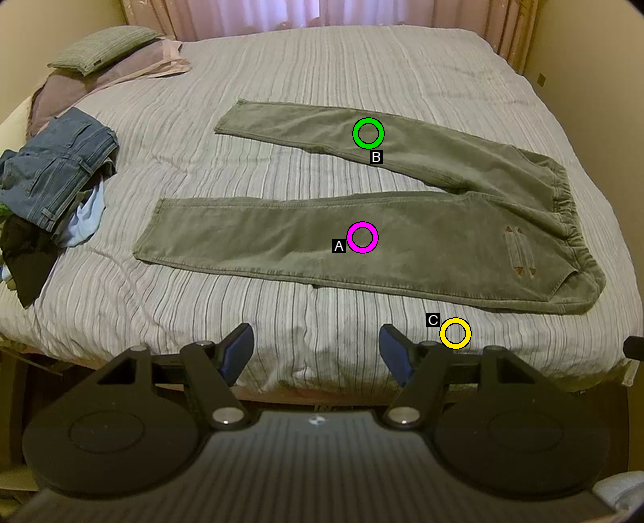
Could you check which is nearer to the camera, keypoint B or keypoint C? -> Keypoint C
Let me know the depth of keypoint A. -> 49 centimeters
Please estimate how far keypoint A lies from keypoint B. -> 31 centimeters
